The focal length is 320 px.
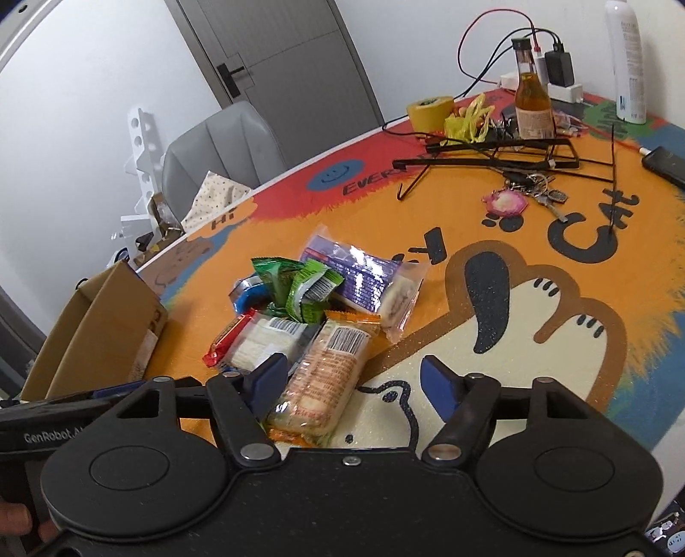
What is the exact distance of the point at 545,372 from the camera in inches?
6.62

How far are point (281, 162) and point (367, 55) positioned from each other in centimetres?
111.2

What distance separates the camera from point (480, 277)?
0.242 meters

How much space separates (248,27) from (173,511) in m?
2.115

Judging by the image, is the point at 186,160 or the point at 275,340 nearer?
the point at 275,340

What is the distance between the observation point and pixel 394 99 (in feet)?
5.150

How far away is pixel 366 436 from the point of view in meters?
0.186

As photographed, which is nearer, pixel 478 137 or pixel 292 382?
pixel 292 382

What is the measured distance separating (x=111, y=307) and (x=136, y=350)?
57 millimetres

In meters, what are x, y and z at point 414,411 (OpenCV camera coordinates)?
(0.040, 0.080, 0.188)

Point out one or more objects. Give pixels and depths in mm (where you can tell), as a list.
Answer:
- white spray bottle (627, 64)
- yellow tape roll (430, 111): 438 mm
- brown glass bottle (533, 105)
- orange biscuit pack (325, 372): 203 mm

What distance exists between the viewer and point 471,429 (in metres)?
0.065

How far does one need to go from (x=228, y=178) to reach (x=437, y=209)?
0.994 metres

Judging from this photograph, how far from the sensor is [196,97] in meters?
1.536

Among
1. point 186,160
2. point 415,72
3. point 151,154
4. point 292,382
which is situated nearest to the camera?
point 292,382

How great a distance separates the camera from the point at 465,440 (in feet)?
0.199

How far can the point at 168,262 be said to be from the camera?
52.4cm

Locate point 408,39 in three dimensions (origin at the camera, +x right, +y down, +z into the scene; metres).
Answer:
(0.238, -1.016, 1.040)
